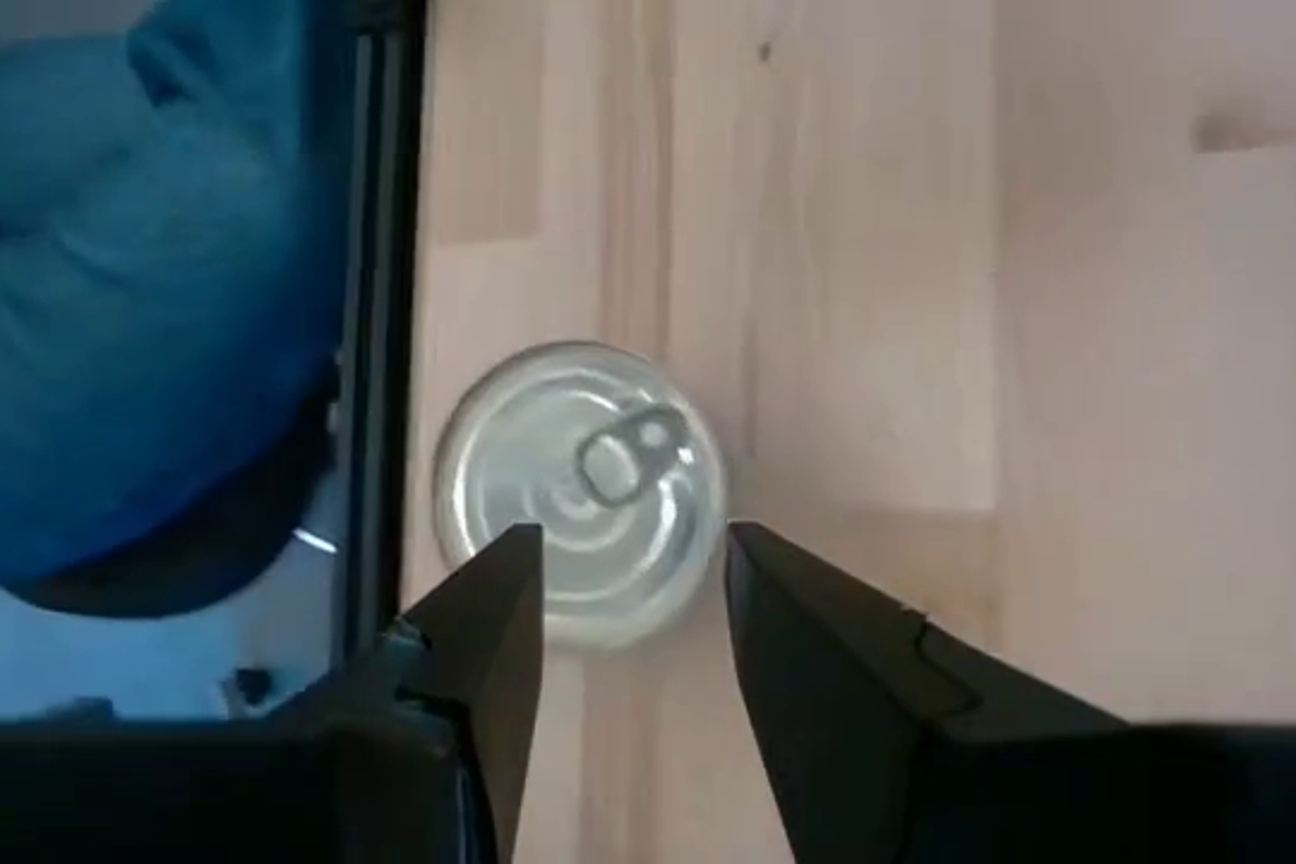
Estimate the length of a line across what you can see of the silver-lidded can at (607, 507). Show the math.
Physical size ≈ 8.2 cm
Edge pixels: (466, 399), (701, 578)
Size in the image = √((701 − 466)² + (578 − 399)²) = 295 px
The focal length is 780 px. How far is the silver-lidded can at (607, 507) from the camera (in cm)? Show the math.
Distance = focal length × physical size ÷ size in the image = 780 × 8.2 ÷ 295 = 21.7 cm
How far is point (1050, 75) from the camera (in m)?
0.216
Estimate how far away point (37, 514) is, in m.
0.458
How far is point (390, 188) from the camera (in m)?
0.291
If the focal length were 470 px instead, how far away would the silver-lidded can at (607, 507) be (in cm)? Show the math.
Distance = focal length × physical size ÷ size in the image = 470 × 8.2 ÷ 295 = 13.1 cm
